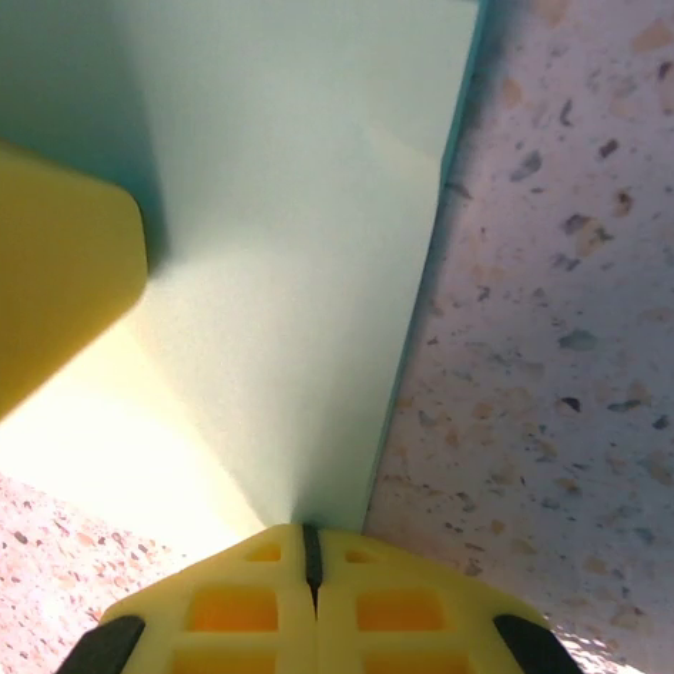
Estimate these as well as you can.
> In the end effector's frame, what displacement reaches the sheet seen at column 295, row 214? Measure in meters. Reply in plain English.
0.003 m left, 0.056 m up and 0.002 m forward, relative to the hand.
